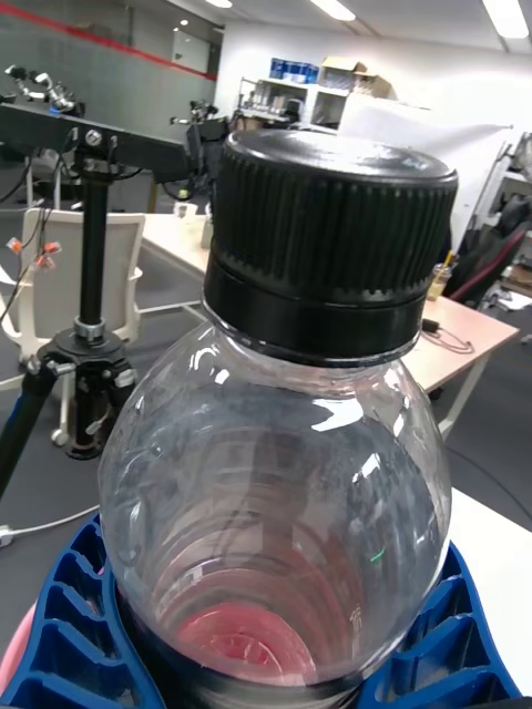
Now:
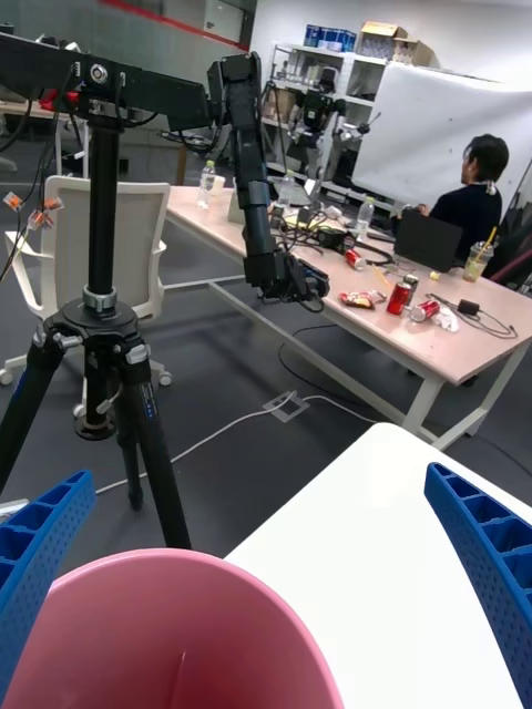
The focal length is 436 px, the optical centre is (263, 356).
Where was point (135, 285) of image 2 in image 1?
[112, 310]
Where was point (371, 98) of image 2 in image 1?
[335, 126]
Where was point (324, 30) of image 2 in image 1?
[288, 63]
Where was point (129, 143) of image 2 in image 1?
hidden
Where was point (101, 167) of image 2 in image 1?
[93, 213]
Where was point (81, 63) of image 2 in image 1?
[78, 129]
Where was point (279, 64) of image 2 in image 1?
[246, 94]
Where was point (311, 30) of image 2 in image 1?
[276, 63]
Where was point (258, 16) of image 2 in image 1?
[225, 49]
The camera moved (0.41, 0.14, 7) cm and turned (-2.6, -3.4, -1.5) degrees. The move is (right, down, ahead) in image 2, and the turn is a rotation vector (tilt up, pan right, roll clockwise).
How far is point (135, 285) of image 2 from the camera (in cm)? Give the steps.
Same point in image 1: (112, 310)
Lens distortion: small
With the camera's turn undone = (112, 310) rotated by (2.6, 3.4, 1.5) degrees = (141, 287)
Parallax in x = 141 - 135 = 6 px, too small to triangulate
Depth by eye ~ 174.0 cm
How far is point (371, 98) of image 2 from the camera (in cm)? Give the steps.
Same point in image 1: (335, 126)
Lens distortion: small
With the camera's turn undone = (335, 126) rotated by (2.6, 3.4, 1.5) degrees = (371, 99)
Parallax in y = 99 - 98 = 1 px, too small to triangulate
Depth by eye ~ 606.5 cm
